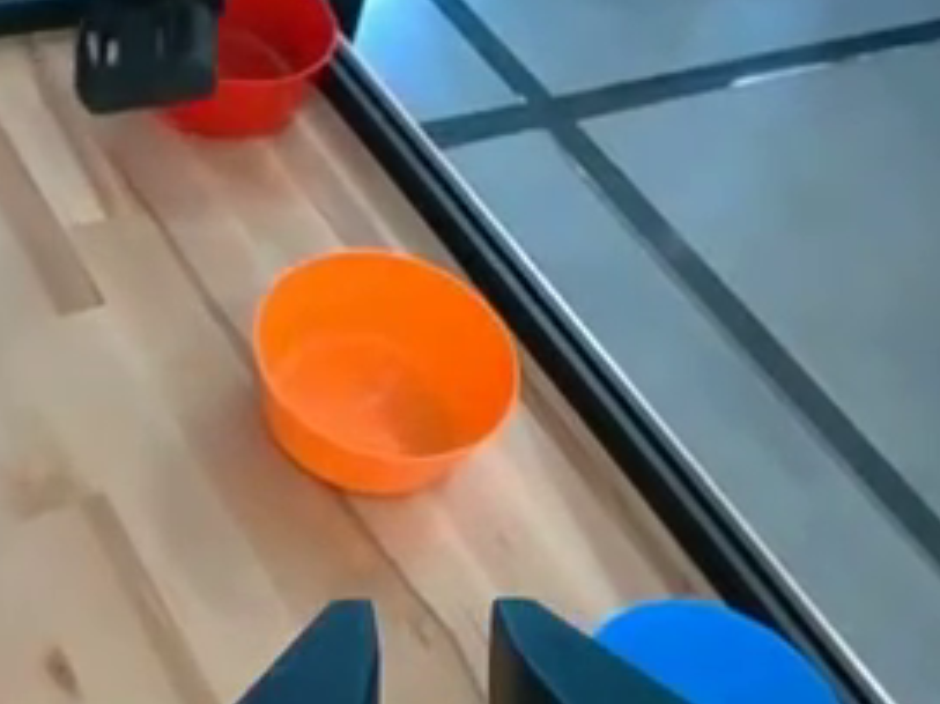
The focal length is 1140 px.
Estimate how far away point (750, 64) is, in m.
2.42
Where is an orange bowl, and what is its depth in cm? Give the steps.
Location: (383, 348)
Edge pixels: (282, 275), (464, 457)
Span in pixels = sqrt((464 - 282)^2 + (457 - 275)^2) = 257 px
Real span: about 11.6 cm
Depth = focal length * real span / span in pixels = 1140 * 11.6 / 257 = 51.5 cm
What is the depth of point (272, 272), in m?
0.57
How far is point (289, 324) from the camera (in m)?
0.52
